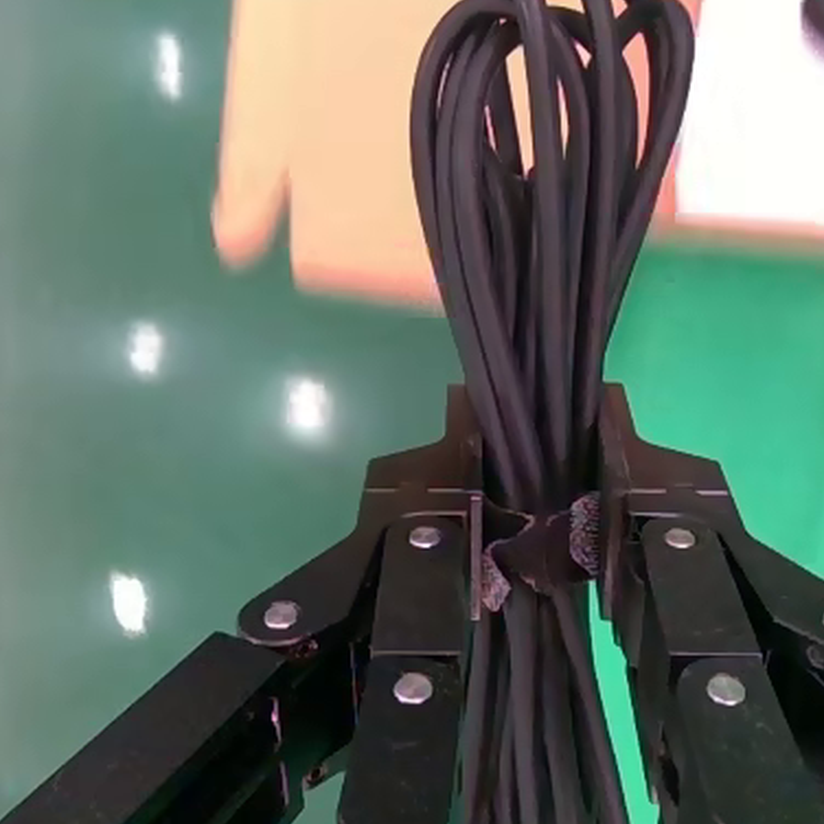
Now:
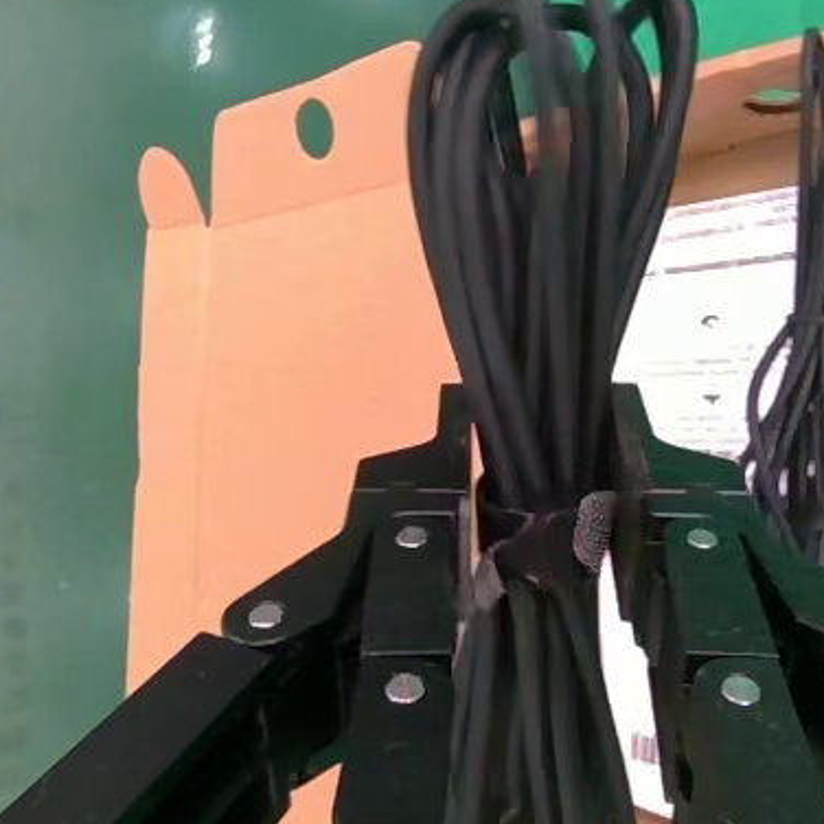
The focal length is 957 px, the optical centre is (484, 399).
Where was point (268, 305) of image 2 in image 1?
out of view
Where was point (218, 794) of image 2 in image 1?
on the gripper
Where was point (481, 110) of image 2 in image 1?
moved
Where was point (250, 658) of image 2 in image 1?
on the gripper
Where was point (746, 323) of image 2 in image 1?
out of view
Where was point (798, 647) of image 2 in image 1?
on the gripper
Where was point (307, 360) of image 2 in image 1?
out of view
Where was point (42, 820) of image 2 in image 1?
on the gripper
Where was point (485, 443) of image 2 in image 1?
on the gripper
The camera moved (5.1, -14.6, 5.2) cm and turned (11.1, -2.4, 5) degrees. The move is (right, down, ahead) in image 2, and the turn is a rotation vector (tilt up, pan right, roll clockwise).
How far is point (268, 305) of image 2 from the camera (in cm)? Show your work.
In image 1: out of view, so can't triangulate
Depth by eye ≈ 39.3 cm
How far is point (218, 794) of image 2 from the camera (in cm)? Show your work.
In image 1: it moves with the camera, so can't triangulate
Depth by eye ≈ 9.4 cm
